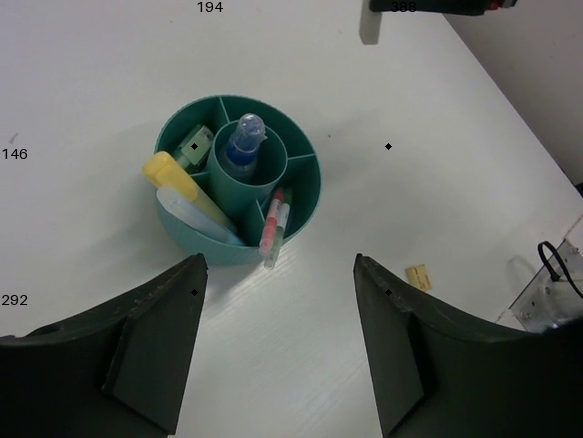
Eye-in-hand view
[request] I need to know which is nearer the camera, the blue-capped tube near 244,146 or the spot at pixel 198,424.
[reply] blue-capped tube near 244,146
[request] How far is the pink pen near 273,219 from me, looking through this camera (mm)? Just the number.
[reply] 297
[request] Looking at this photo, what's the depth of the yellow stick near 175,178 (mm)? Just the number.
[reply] 264
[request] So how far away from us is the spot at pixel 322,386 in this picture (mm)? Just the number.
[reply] 362
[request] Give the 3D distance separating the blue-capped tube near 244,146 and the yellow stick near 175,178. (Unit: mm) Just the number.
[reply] 57
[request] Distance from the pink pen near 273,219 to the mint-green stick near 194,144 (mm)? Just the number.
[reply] 110
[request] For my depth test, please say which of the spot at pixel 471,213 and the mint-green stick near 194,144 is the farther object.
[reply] spot at pixel 471,213
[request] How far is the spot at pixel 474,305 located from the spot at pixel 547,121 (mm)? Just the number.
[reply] 472
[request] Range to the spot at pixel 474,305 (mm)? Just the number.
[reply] 467
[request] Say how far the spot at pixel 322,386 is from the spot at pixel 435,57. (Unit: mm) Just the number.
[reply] 578
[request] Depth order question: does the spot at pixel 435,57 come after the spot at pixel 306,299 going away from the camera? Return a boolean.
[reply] True
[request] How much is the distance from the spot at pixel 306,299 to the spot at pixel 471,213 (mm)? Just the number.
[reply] 301
